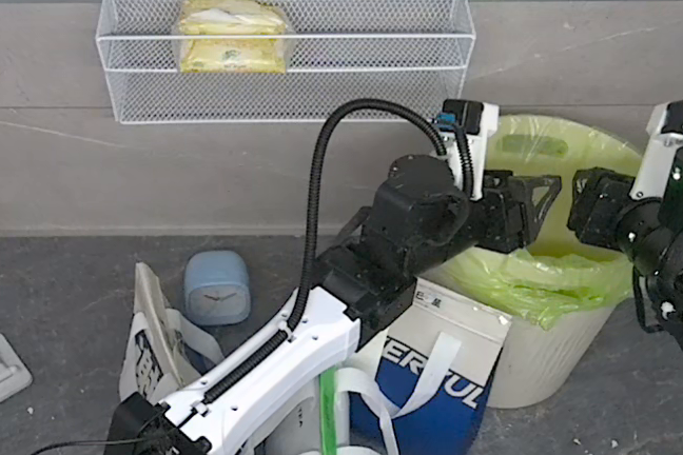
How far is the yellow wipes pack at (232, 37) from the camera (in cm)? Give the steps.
Edge pixels: (179, 37), (284, 37)
Real span ≈ 12.1 cm
Apparent span = 284 - 179 = 105 px
Focal length ≈ 770 px
Distance = focal length × real span / apparent span = 770 × 12.1 / 105 = 88.7 cm
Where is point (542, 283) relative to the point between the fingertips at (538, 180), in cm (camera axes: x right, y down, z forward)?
0.4, 10.7, 0.0
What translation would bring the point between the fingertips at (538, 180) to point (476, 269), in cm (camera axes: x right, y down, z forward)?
-5.4, 9.0, 3.6
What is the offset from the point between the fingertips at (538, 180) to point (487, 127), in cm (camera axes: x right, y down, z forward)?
-7.5, -3.7, -7.8
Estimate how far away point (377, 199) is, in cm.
65.2
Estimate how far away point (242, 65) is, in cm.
87.9
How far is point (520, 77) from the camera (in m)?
1.054
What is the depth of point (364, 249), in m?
0.702
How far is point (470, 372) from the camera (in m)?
0.827
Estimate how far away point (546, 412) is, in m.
1.025
